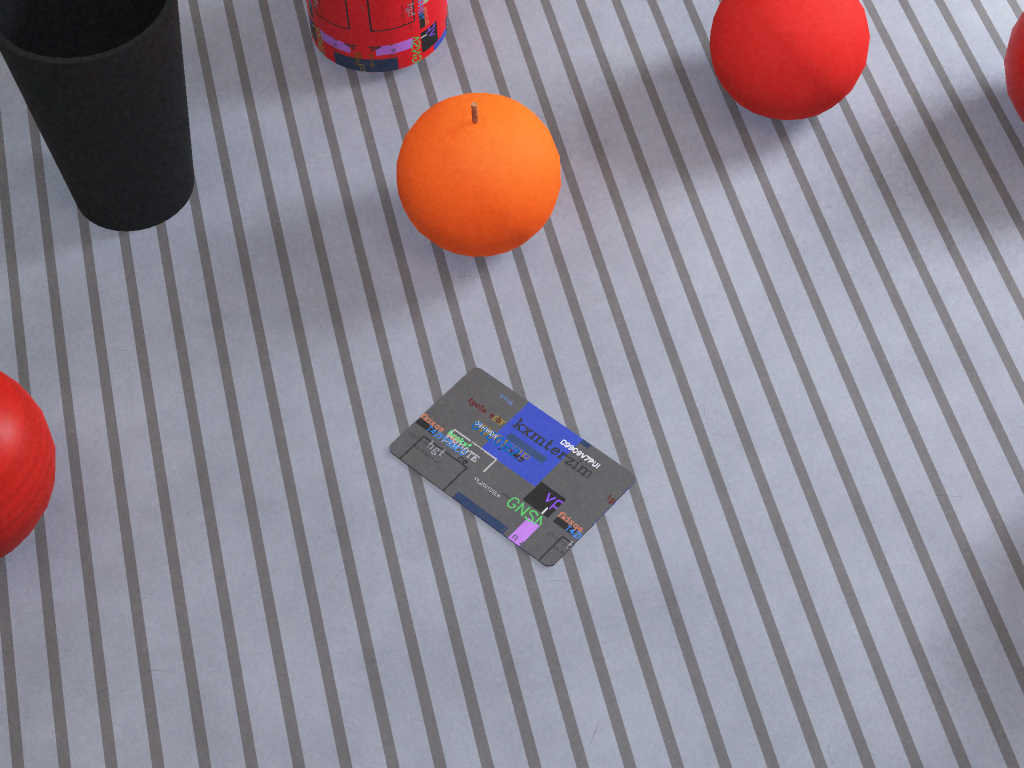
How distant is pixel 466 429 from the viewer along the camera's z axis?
761mm

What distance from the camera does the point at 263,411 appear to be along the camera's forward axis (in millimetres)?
771

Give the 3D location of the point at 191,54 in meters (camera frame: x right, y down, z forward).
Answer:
(-0.151, -0.155, 0.893)

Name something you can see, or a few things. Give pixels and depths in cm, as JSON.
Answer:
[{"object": "card", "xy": [513, 466], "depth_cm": 75.0}]

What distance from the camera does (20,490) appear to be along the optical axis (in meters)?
0.693

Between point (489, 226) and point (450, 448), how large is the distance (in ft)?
0.306

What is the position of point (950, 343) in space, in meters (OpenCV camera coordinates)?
(0.181, -0.017, 0.780)

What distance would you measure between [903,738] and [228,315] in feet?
1.072

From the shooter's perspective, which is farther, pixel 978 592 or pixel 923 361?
pixel 923 361

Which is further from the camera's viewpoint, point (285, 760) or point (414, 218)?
point (414, 218)

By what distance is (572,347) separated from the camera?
785 millimetres

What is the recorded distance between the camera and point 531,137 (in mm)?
777

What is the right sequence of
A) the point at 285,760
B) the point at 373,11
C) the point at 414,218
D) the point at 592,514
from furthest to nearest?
the point at 373,11 → the point at 414,218 → the point at 592,514 → the point at 285,760

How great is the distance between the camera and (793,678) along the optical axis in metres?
0.693

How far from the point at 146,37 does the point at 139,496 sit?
0.180 meters

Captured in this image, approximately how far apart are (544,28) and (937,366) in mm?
257

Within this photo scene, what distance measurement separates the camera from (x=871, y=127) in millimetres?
852

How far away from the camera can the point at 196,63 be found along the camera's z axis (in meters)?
0.889
